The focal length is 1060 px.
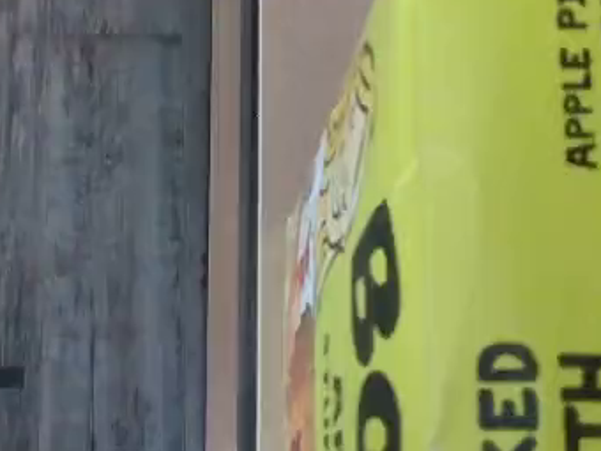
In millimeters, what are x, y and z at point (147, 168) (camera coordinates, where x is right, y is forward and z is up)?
(-154, 1065, 57)

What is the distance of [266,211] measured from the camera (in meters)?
0.29

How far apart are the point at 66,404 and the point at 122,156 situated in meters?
0.26

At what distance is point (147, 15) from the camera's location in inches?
43.90

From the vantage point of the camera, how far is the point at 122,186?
3.467 ft

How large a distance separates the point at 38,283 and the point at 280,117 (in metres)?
0.76

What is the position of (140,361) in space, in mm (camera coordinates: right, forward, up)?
(-153, 1006, -130)

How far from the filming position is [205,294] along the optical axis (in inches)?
40.72

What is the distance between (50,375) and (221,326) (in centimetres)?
18.1

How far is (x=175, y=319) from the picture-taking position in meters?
1.02

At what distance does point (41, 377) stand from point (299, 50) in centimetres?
75.0

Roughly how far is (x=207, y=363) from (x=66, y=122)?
11.92 inches

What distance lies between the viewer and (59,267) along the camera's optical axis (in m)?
1.02

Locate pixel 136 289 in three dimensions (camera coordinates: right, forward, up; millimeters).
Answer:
(-159, 1027, -62)

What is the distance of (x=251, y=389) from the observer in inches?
11.62

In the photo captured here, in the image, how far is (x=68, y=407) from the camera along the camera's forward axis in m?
0.98

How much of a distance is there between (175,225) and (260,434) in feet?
2.57

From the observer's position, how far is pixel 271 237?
0.29 meters
